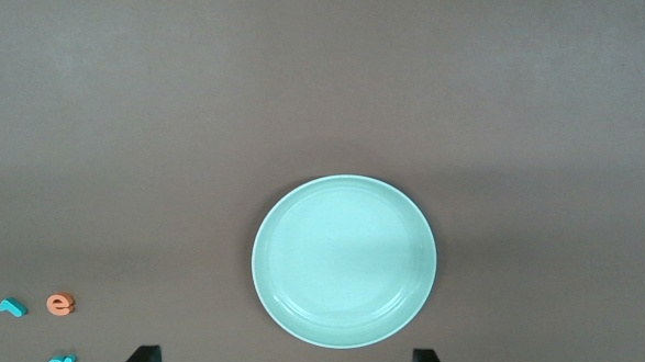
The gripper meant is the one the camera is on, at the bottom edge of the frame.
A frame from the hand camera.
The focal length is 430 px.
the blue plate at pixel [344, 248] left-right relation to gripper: right
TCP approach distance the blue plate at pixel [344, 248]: 30.8 cm
